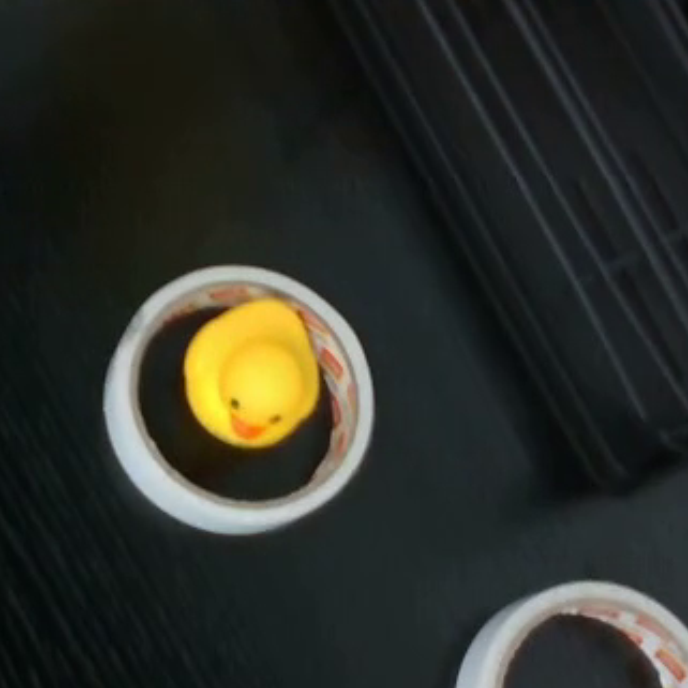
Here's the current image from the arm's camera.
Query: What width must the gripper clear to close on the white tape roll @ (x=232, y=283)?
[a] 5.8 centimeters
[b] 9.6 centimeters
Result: [b]
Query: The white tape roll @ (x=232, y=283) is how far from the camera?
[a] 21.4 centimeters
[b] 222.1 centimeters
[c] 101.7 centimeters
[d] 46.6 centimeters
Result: [d]
